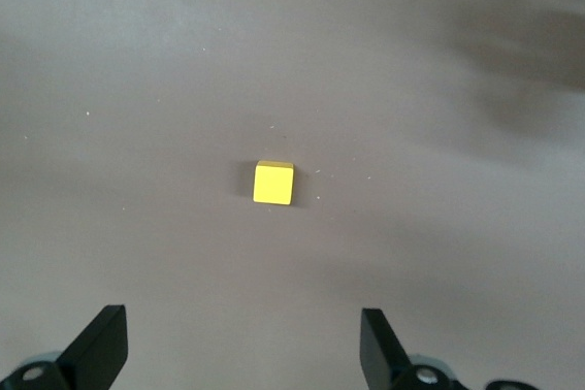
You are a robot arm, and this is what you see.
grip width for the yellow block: 1.9 inches
